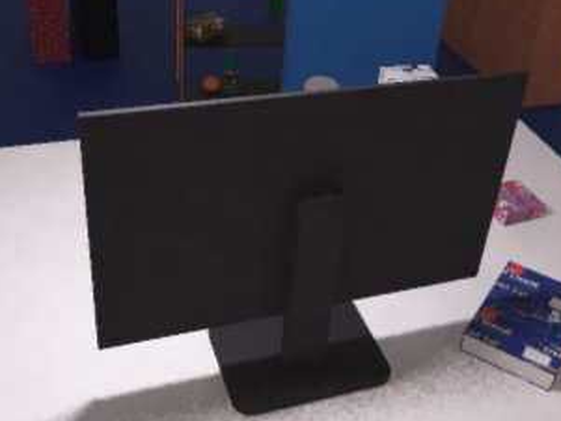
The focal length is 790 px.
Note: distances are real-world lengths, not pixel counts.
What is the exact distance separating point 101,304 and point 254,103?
0.984 ft

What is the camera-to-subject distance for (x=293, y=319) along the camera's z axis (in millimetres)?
1012

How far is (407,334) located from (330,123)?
1.304 ft

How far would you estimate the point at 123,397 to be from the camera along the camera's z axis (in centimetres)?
102.5

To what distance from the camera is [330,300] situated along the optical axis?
3.326 ft

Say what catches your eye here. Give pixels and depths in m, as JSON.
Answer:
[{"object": "box", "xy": [517, 203], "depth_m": 1.369}, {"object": "book", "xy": [526, 325], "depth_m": 1.123}, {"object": "monitor", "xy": [291, 220], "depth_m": 0.949}]

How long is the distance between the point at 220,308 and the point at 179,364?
0.127m

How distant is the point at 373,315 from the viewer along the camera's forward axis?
3.832 feet

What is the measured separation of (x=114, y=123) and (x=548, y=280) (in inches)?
28.74

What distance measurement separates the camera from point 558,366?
106.4 cm

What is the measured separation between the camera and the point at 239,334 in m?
1.109

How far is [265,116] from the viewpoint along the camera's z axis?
84.8cm

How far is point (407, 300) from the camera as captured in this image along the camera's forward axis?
119.8cm

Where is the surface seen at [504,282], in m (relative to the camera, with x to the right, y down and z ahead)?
(0.337, 0.108, 1.194)

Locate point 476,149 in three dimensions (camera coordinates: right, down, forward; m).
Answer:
(0.244, -0.075, 0.977)
